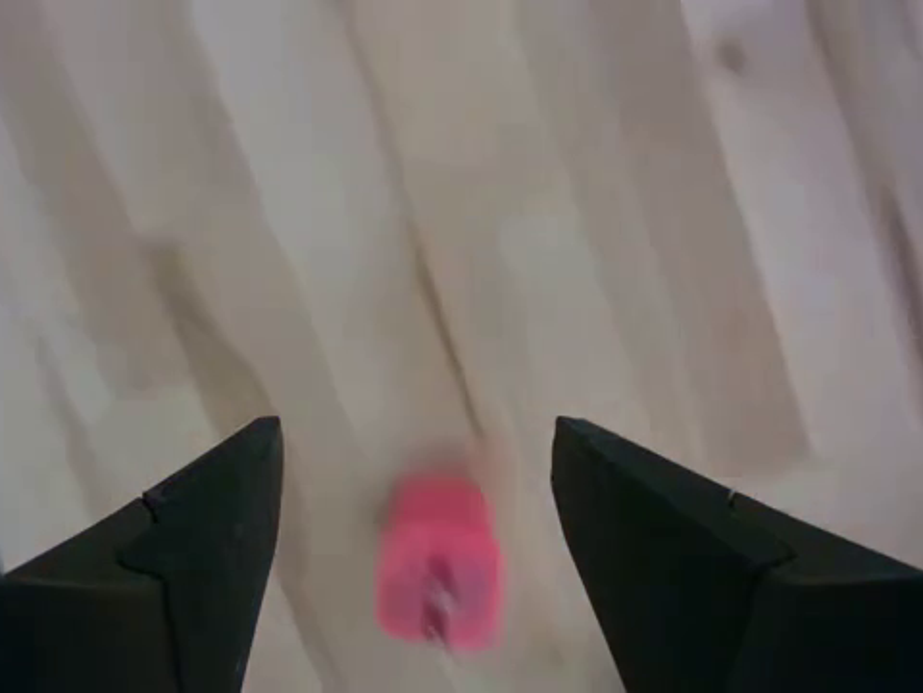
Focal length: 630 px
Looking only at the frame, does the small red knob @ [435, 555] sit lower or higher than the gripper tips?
lower
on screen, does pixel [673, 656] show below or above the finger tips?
below
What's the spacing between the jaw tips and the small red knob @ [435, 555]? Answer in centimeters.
8.1 centimeters
